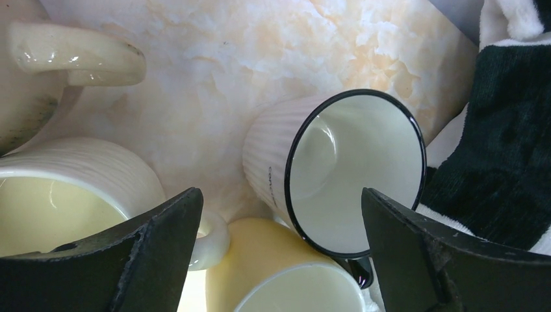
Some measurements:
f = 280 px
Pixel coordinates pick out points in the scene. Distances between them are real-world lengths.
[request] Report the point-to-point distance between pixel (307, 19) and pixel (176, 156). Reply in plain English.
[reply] About 14.8 centimeters, straight-line.
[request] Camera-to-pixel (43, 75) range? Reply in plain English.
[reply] About 11.8 centimeters.
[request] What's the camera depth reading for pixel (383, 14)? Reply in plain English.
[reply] 24.7 centimeters, roughly.
